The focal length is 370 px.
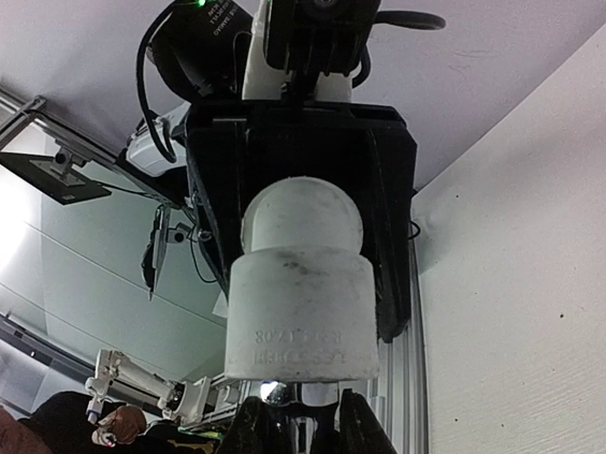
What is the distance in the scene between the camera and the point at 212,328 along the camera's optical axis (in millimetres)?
1978

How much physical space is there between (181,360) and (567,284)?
8.324ft

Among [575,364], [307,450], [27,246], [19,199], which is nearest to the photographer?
[307,450]

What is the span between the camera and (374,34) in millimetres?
490

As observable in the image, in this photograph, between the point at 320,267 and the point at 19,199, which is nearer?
the point at 320,267

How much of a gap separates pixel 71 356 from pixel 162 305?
2.09 meters

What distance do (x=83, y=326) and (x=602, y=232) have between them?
2.92 m

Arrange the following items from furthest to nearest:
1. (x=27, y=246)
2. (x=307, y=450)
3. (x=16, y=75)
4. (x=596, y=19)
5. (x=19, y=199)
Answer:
(x=27, y=246) > (x=19, y=199) > (x=16, y=75) > (x=596, y=19) > (x=307, y=450)

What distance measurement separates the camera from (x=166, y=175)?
0.48 meters

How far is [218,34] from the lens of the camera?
19.1 centimetres

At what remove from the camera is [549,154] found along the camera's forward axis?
0.41 meters

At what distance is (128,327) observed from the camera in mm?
2178

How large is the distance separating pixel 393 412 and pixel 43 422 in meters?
0.96

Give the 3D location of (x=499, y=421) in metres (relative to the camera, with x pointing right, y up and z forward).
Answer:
(0.199, -0.197, 0.304)

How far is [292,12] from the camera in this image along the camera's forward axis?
4.27 inches

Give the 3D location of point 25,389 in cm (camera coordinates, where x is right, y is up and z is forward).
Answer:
(-283.1, -165.7, 278.8)

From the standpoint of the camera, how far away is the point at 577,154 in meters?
0.36

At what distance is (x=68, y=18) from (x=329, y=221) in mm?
697

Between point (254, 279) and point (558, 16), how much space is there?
605mm

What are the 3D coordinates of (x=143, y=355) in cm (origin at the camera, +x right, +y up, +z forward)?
(-119.8, -96.9, 249.5)

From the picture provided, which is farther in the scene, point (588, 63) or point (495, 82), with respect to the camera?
point (495, 82)

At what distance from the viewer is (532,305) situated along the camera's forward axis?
34.2 centimetres

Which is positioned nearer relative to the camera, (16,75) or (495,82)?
(495,82)
